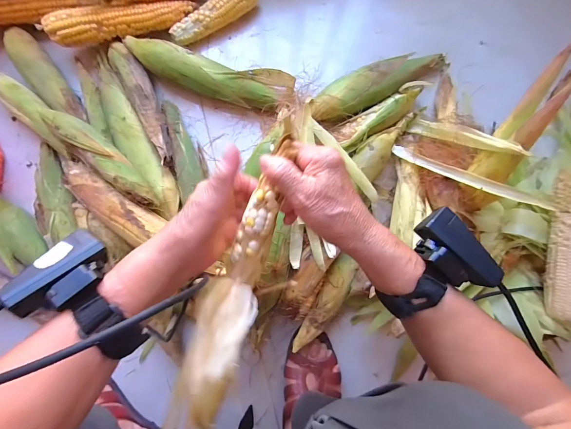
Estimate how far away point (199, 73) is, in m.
0.421
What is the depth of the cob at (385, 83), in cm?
45.5
